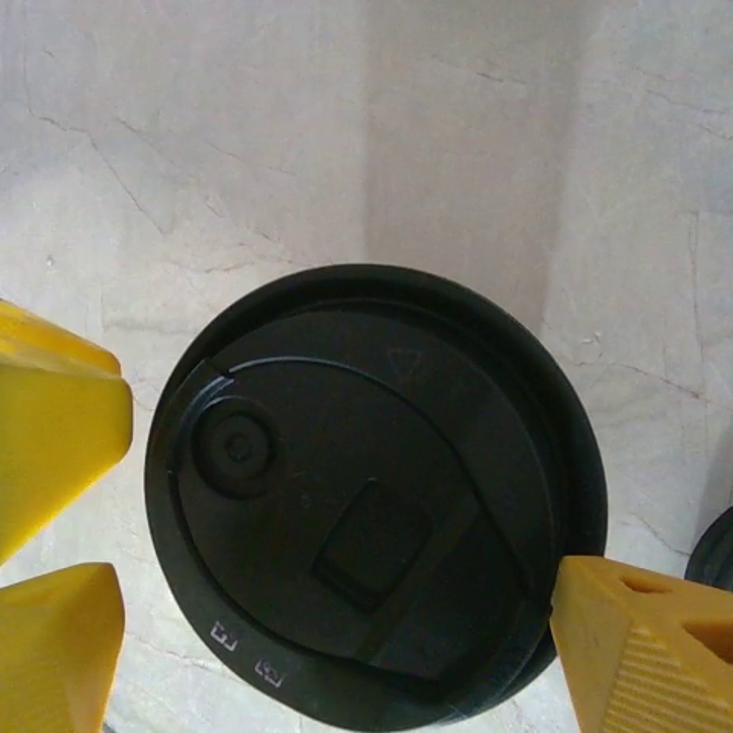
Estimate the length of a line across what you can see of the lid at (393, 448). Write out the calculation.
Physical span ≈ 8.0 cm
Opposite edges: (276, 698), (468, 291)
Span in the image = √((468 − 276)² + (698 − 291)²) = 450 px
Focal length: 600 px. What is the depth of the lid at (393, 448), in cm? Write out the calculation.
Distance = focal length × physical span ÷ span in the image = 600 × 8.0 ÷ 450 = 10.7 cm
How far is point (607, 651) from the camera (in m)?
0.077
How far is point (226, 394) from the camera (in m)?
0.107
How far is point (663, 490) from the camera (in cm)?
19.9
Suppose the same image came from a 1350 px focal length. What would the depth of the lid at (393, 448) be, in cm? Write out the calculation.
Distance = focal length × physical span ÷ span in the image = 1350 × 8.0 ÷ 450 = 24.0 cm
